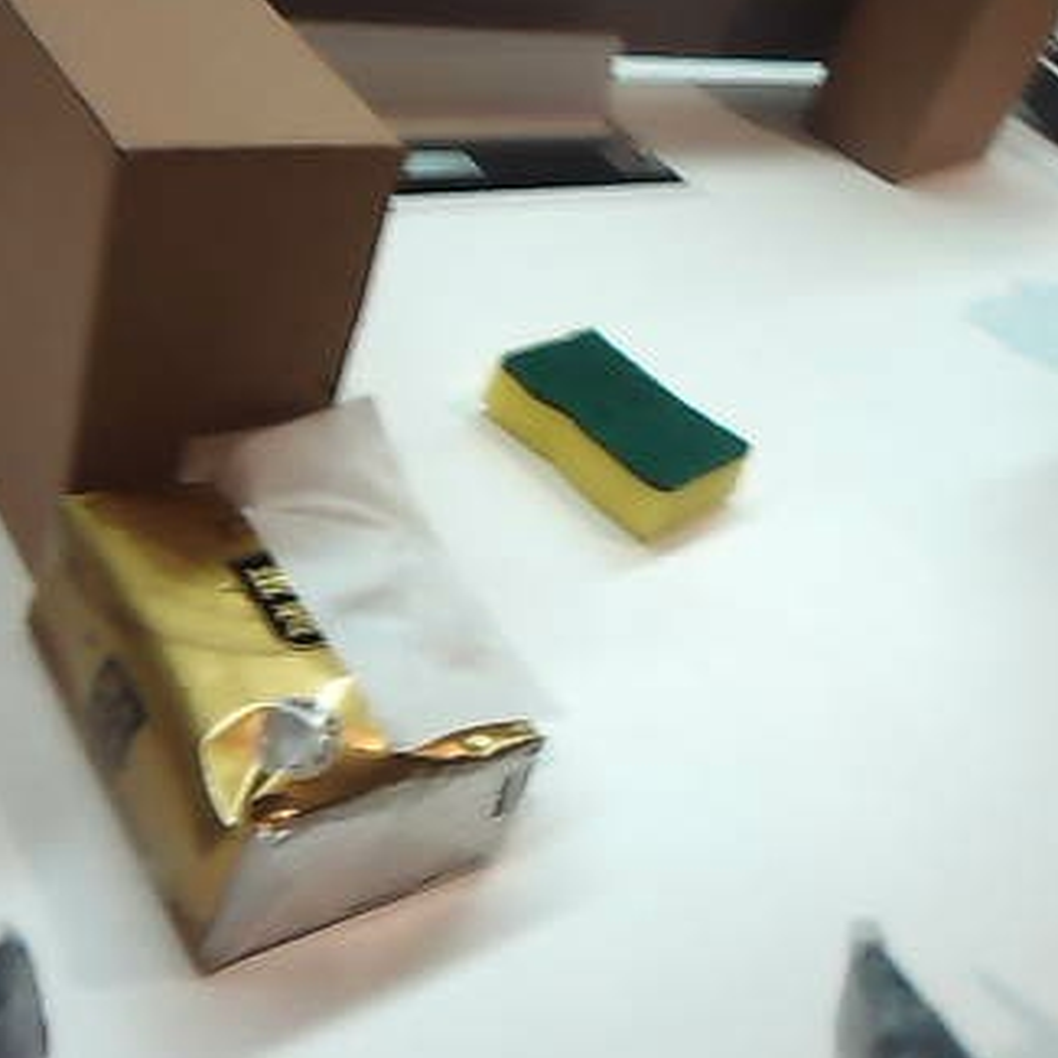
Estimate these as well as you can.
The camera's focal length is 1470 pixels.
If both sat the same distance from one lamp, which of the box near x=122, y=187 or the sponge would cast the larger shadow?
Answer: the box
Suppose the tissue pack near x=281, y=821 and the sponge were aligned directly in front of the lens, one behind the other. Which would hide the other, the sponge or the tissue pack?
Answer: the tissue pack
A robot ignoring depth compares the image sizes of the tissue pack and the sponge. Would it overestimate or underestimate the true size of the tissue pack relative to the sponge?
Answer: overestimate
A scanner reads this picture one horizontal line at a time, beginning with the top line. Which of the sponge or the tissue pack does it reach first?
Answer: the sponge
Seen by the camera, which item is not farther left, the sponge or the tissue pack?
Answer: the sponge
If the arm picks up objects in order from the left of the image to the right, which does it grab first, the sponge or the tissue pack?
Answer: the tissue pack
